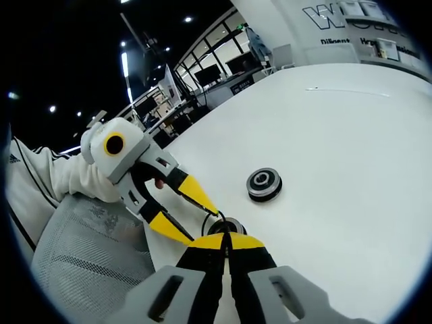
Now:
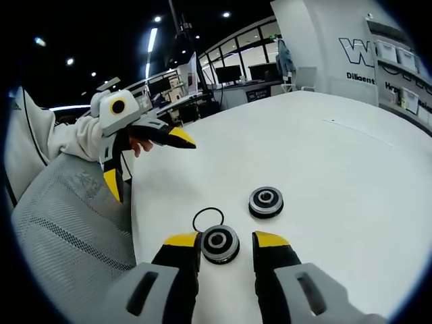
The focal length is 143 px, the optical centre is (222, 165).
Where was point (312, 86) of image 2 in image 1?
[292, 62]
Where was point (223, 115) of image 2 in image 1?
[212, 114]
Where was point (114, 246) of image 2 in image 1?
[135, 264]
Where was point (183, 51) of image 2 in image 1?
[159, 66]
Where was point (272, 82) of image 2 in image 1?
[252, 70]
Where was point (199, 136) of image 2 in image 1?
[193, 140]
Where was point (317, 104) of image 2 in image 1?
[298, 78]
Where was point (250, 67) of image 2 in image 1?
[227, 63]
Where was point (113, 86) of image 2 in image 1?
[102, 119]
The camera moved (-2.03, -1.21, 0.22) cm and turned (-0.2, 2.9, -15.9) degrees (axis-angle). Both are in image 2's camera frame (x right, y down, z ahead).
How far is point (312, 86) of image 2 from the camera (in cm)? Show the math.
Same point in image 1: (292, 62)
Lens distortion: too large to triangulate
Depth by eye ≈ 158.1 cm
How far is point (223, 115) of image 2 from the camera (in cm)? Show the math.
Same point in image 1: (212, 114)
Lens distortion: small
Without the rotation = (212, 114) rotated by (0.2, -2.9, 15.9) degrees = (219, 112)
Parallax in x = 219 − 223 = -4 px, too small to triangulate
Depth by eye ≈ 60.7 cm
